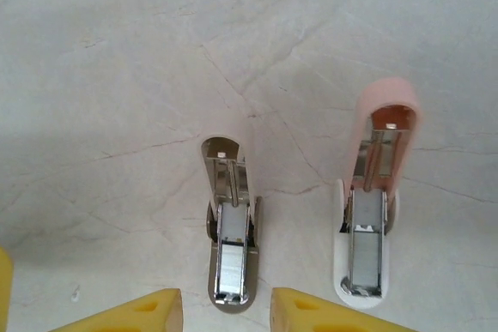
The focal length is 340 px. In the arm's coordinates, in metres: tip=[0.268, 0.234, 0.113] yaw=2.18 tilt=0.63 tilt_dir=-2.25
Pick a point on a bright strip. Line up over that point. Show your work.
Bright strip: at (232, 264)
Spot straight below the gripper: (258, 267)
Gap right in the image ≈ -0.013 m
Gap up in the image ≈ 0.003 m
Image right, in the arm's axes = (cos(yaw), sin(yaw)) = (cos(2.18), sin(2.18)) = (-0.572, 0.820)
Image up, in the arm's axes = (-sin(yaw), cos(yaw)) = (-0.820, -0.572)
Move = gap right × image right + gap up × image up = -0.013 × (-0.572, 0.820) + 0.003 × (-0.820, -0.572) = (0.005, -0.012) m
Target = tip + move = (0.268, 0.234) + (0.005, -0.012) = (0.273, 0.222) m
Distance to move = √(0.005² + (-0.012)²) = 0.013 m
Lined up to begin with (within 0.02 m)? 0.013 < 0.02, so yes
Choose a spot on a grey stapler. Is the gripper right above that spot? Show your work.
Grey stapler: at (230, 231)
Spot straight below the gripper: (258, 267)
Gap right in the image ≈ -0.012 m
Gap up in the image ≈ 0.021 m
Image right, in the arm's axes = (cos(yaw), sin(yaw)) = (cos(2.18), sin(2.18)) = (-0.572, 0.820)
Image up, in the arm's axes = (-sin(yaw), cos(yaw)) = (-0.820, -0.572)
Move = gap right × image right + gap up × image up = -0.012 × (-0.572, 0.820) + 0.021 × (-0.820, -0.572) = (-0.010, -0.022) m
Target = tip + move = (0.268, 0.234) + (-0.010, -0.022) = (0.258, 0.212) m
Distance to move = √((-0.010)² + (-0.022)²) = 0.024 m
Lined up (within 0.02 m)? 0.024 ≥ 0.02, so no
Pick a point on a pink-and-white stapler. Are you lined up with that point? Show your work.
Pink-and-white stapler: at (373, 204)
Spot straight below the gripper: (258, 267)
Gap right in the image ≈ 0.059 m
Gap up in the image ≈ 0.032 m
Image right, in the arm's axes = (cos(yaw), sin(yaw)) = (cos(2.18), sin(2.18)) = (-0.572, 0.820)
Image up, in the arm's axes = (-sin(yaw), cos(yaw)) = (-0.820, -0.572)
Move = gap right × image right + gap up × image up = 0.059 × (-0.572, 0.820) + 0.032 × (-0.820, -0.572) = (-0.060, 0.030) m
Target = tip + move = (0.268, 0.234) + (-0.060, 0.030) = (0.208, 0.264) m
Distance to move = √((-0.060)² + 0.030²) = 0.067 m
Lined up (within 0.02 m)? 0.067 ≥ 0.02, so no
